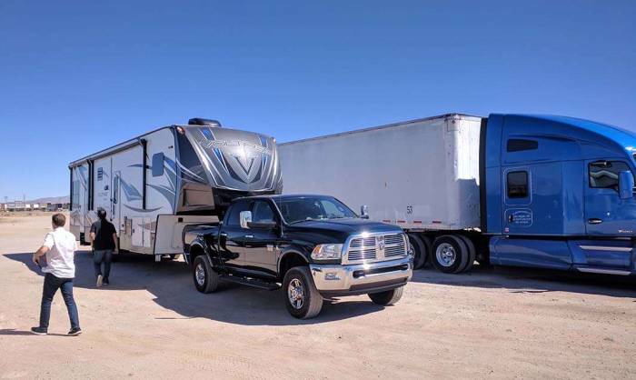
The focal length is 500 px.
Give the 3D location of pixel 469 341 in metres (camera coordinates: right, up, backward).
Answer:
(1.87, -1.87, -6.16)

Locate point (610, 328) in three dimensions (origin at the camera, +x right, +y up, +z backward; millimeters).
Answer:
(3972, -1884, -6773)

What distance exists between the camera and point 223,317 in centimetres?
783

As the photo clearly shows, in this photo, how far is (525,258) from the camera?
10820 mm

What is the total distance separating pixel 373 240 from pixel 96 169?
1146 centimetres

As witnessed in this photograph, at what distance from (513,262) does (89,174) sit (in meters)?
12.9

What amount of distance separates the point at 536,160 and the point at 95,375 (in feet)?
30.8

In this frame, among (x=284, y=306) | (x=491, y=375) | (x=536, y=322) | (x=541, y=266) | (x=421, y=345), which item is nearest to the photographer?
(x=491, y=375)

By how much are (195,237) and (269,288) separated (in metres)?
2.93

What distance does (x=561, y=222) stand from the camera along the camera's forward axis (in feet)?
33.9

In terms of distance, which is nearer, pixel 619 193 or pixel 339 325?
pixel 339 325

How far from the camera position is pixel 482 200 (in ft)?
38.6

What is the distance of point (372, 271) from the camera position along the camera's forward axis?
283 inches

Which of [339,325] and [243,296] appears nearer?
[339,325]

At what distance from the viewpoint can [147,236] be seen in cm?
1173

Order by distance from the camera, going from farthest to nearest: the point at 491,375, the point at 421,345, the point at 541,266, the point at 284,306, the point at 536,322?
the point at 541,266 → the point at 284,306 → the point at 536,322 → the point at 421,345 → the point at 491,375

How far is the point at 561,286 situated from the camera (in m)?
10.2

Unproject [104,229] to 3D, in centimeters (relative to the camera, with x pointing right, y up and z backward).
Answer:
(-490, -91, -1141)

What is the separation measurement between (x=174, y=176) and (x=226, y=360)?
6.10 m

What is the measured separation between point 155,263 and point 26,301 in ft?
19.8

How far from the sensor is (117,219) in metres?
13.7

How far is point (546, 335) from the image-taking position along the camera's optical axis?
639cm

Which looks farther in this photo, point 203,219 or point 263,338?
point 203,219
